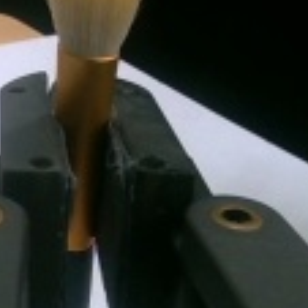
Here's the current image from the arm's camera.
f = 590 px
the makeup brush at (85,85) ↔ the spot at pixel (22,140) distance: 1.4 centimeters
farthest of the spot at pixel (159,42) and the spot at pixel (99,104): the spot at pixel (159,42)
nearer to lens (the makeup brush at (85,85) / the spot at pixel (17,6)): the makeup brush at (85,85)
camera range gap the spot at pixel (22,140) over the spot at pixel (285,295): 2.1 centimeters
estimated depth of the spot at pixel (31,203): 8.2 centimeters
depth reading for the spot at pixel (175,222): 8.7 centimeters
